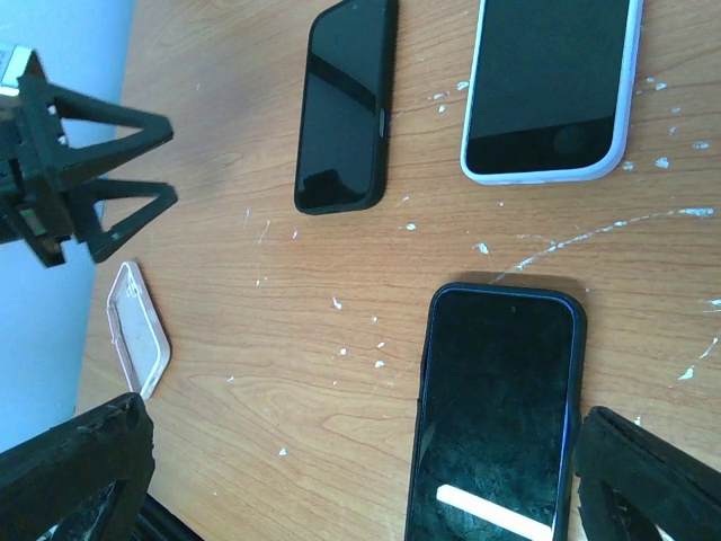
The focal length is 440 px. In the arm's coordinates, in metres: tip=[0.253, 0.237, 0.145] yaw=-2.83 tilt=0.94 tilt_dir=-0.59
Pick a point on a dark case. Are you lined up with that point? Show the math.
Dark case: pixel (501, 417)
Spot straight below the gripper: (555, 387)
Gap right in the image ≈ -0.025 m
Gap up in the image ≈ -0.014 m
Image right, in the arm's axes = (cos(yaw), sin(yaw)) = (cos(-2.83), sin(-2.83)) = (-0.952, -0.307)
Image up, in the arm's axes = (-sin(yaw), cos(yaw)) = (0.307, -0.952)
Move = gap right × image right + gap up × image up = -0.025 × (-0.952, -0.307) + (-0.014) × (0.307, -0.952) = (0.020, 0.021) m
Goal = tip + move = (0.253, 0.237) + (0.020, 0.021) = (0.273, 0.258) m
Distance to move = √(0.020² + 0.021²) = 0.029 m
Lined up (within 0.02 m)? 0.029 ≥ 0.02, so no
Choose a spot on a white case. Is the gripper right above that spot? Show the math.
White case: pixel (552, 85)
Spot straight below the gripper: (555, 387)
Gap right in the image ≈ 0.012 m
Gap up in the image ≈ 0.136 m
Image right, in the arm's axes = (cos(yaw), sin(yaw)) = (cos(-2.83), sin(-2.83)) = (-0.952, -0.307)
Image up, in the arm's axes = (-sin(yaw), cos(yaw)) = (0.307, -0.952)
Move = gap right × image right + gap up × image up = 0.012 × (-0.952, -0.307) + 0.136 × (0.307, -0.952) = (0.030, -0.133) m
Goal = tip + move = (0.253, 0.237) + (0.030, -0.133) = (0.283, 0.104) m
Distance to move = √(0.030² + (-0.133)²) = 0.136 m
Lined up (within 0.02 m)? 0.136 ≥ 0.02, so no
